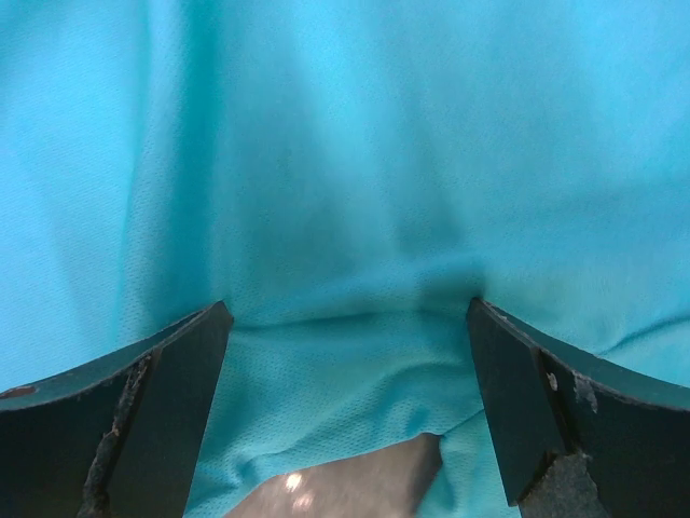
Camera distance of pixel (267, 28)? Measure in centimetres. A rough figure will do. From the viewpoint of this photo, pixel (267, 28) is 15 centimetres away.
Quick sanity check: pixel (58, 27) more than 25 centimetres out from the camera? No
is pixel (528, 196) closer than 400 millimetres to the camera Yes
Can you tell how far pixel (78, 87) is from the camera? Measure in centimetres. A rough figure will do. The z-distance from the camera to pixel (78, 87) is 15 centimetres.
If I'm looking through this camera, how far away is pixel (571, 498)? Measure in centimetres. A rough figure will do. The depth of pixel (571, 498) is 8 centimetres.
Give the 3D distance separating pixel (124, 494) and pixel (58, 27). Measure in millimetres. A string stretched from pixel (124, 494) to pixel (58, 27) would measure 152 millimetres.
